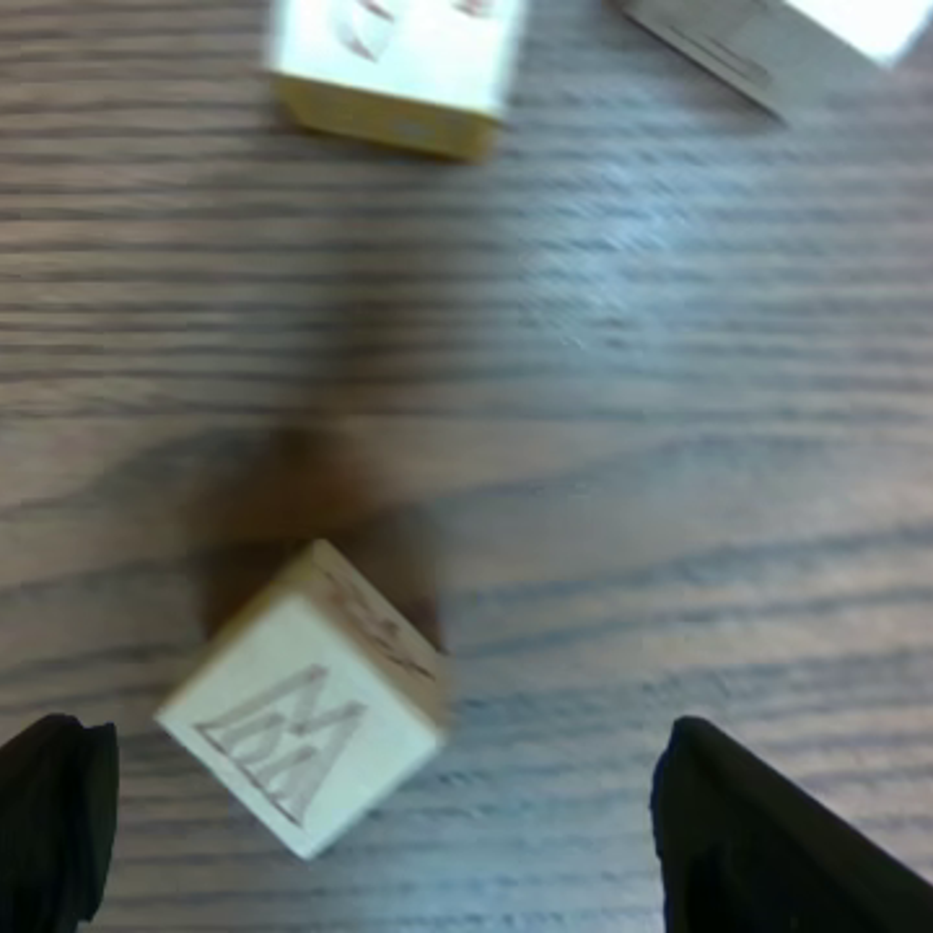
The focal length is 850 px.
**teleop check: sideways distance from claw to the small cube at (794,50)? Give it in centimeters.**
right 5.8 centimeters

